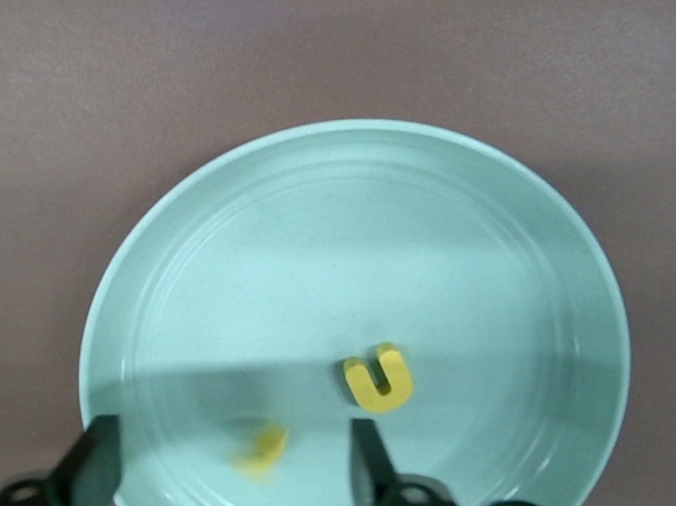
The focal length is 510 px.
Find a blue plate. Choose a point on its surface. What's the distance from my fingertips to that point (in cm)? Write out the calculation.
Where the fingertips would meet: at (238, 439), depth: about 16.4 cm
Blue plate: at (326, 241), depth: about 19.2 cm
Forward = object depth - fingertip depth = 19.2 - 16.4 = 2.8 cm
Right of the fingertips: about 3.1 cm
Down from the fingertips: about -6.4 cm
Straight-line distance = sqrt(forward^2 + right^2 + down^2) = sqrt(2.8^2 + 3.1^2 + (-6.4)^2) = 7.6 cm
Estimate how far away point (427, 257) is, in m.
0.193
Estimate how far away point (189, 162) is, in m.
0.192
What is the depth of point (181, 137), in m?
0.189
